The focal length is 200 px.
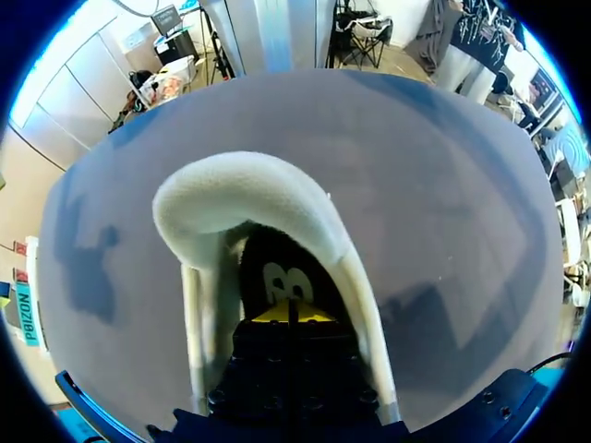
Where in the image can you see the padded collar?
(241, 185)

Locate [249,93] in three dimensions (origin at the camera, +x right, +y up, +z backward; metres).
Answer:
(-0.057, 0.169, -0.204)

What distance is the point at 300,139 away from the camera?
0.583ft

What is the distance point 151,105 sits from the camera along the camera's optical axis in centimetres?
134.6

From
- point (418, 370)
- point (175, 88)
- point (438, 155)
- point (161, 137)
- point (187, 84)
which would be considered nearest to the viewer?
point (418, 370)

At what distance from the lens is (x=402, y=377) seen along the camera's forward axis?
114 millimetres

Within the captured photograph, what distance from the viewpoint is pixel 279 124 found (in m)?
0.18

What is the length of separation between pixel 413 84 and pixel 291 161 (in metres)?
0.26

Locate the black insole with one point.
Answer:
[280, 281]

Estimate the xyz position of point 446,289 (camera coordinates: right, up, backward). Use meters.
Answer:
(0.140, -0.058, -0.132)

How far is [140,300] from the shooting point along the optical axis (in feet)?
0.47

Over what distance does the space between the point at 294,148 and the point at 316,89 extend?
4.11 inches

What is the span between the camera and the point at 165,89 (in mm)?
1215

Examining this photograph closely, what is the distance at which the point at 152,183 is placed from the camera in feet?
0.58

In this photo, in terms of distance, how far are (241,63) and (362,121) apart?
1.735ft

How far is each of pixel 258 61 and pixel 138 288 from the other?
601 millimetres

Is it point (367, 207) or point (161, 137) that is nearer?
point (367, 207)

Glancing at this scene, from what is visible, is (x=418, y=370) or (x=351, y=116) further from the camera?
(x=351, y=116)

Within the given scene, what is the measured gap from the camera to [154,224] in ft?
0.54
